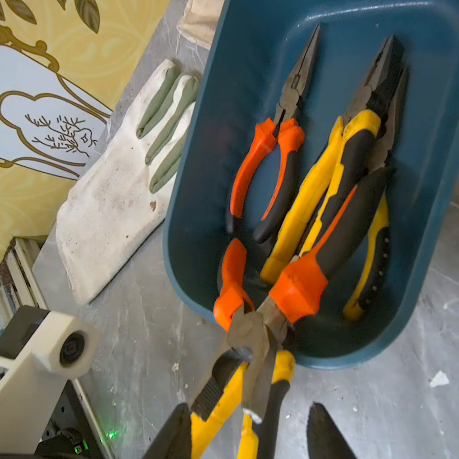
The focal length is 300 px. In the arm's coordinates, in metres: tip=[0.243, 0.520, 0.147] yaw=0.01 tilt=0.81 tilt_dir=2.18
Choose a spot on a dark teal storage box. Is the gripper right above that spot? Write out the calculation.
Dark teal storage box: pixel (441, 14)
Where the gripper would land: (342, 360)
Error right in the image ~ 0.075 m
Error up in the image ~ 0.207 m
Image right, in the arm's axes = (cos(yaw), sin(yaw)) = (cos(0.01), sin(0.01)) = (1.000, 0.010)
Image up, in the arm's axes = (-sin(yaw), cos(yaw)) = (-0.010, 1.000)
Move = error right * image right + error up * image up = 0.075 * (1.000, 0.010) + 0.207 * (-0.010, 1.000) = (0.073, 0.208) m
New position = tip + move = (0.243, 0.520) + (0.073, 0.208) = (0.316, 0.728) m
Length of the move = sqrt(0.073**2 + 0.208**2) = 0.220 m
Lined up (within 0.02 m)? 0.220 >= 0.02, so no
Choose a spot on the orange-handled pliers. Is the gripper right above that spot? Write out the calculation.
Orange-handled pliers: pixel (279, 131)
Where the gripper would land: (342, 360)
Error right in the image ~ -0.036 m
Error up in the image ~ 0.159 m
Image right, in the arm's axes = (cos(yaw), sin(yaw)) = (cos(0.01), sin(0.01)) = (1.000, 0.010)
Image up, in the arm's axes = (-sin(yaw), cos(yaw)) = (-0.010, 1.000)
Move = error right * image right + error up * image up = -0.036 * (1.000, 0.010) + 0.159 * (-0.010, 1.000) = (-0.038, 0.159) m
New position = tip + move = (0.243, 0.520) + (-0.038, 0.159) = (0.205, 0.679) m
Length of the move = sqrt((-0.038)**2 + 0.159**2) = 0.163 m
Lined up (within 0.02 m)? 0.163 >= 0.02, so no
